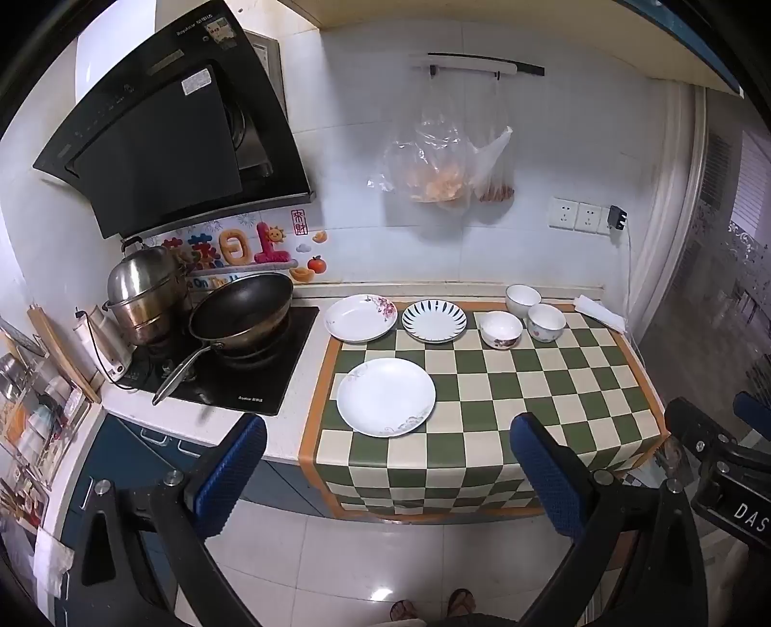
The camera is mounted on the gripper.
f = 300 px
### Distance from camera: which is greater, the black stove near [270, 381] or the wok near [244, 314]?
wok

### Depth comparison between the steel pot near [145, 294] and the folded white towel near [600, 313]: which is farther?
folded white towel

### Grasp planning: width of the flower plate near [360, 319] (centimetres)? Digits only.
20.4

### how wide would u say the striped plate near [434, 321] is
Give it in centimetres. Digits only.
18.1

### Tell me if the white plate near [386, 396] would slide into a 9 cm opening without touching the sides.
No.

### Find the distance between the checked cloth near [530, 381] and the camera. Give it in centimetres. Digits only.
64.2

